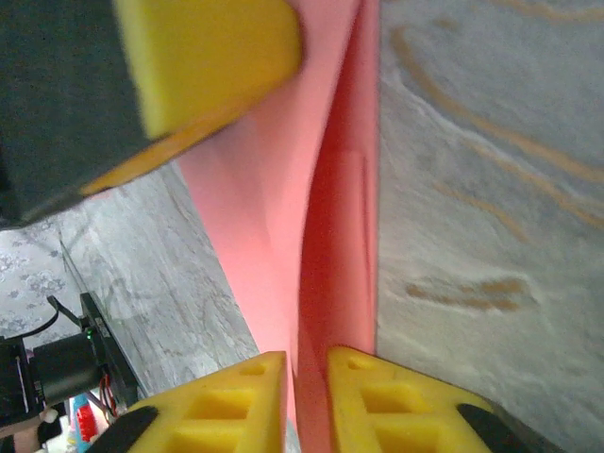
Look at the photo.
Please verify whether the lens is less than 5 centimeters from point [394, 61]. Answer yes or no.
no

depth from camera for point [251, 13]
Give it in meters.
Looks like 0.075 meters.

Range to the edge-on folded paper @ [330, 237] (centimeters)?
About 8.9 centimeters from the camera.

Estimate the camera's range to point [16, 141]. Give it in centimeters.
It's about 7.1 centimeters away.

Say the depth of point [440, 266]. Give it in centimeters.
Around 7.0 centimeters.

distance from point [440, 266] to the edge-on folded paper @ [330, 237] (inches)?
Just about 1.1 inches.

